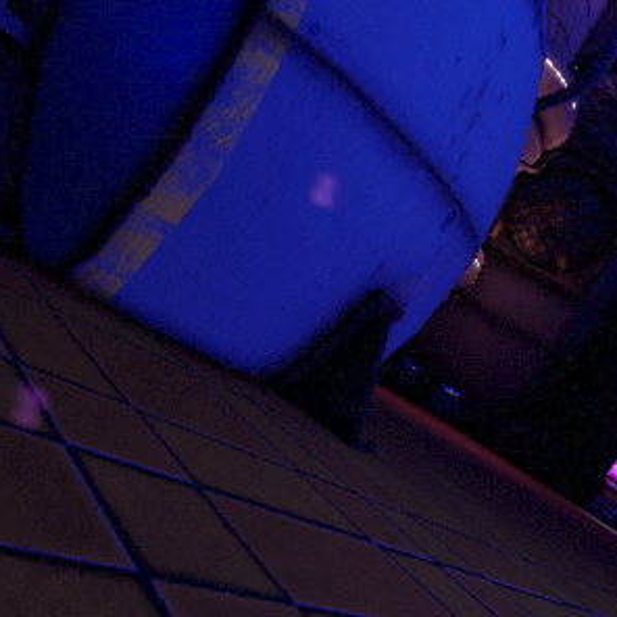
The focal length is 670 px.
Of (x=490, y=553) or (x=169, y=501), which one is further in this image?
(x=490, y=553)

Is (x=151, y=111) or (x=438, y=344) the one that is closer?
(x=151, y=111)

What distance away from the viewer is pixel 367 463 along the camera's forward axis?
13.4ft

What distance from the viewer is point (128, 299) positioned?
3.72m

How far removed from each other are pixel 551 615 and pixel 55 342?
8.07ft

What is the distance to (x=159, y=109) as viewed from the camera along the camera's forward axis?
10.8ft

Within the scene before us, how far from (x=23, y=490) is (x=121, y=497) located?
288 mm

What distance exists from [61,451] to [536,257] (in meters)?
25.1

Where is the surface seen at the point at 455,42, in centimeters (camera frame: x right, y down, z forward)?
(82, -156, 403)

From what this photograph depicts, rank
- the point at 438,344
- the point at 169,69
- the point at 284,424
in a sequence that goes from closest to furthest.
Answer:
the point at 169,69, the point at 284,424, the point at 438,344

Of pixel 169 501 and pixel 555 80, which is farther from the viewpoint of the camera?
pixel 555 80

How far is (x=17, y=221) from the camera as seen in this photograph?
3479 mm

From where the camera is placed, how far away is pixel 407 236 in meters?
4.47

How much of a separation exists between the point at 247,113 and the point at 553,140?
706 inches

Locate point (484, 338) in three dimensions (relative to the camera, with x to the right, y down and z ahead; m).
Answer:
(6.07, 1.03, 25.48)

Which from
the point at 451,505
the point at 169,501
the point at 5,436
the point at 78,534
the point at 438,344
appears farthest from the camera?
the point at 438,344

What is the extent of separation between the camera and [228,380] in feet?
12.6

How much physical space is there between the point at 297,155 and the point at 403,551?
2.05 m

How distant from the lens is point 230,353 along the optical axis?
14.0 feet

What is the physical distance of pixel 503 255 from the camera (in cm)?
2478

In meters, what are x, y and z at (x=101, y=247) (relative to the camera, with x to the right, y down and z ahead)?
(-1.14, -0.34, 3.48)

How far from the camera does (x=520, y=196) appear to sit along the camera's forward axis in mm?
25088

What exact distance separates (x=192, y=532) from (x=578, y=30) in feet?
67.3
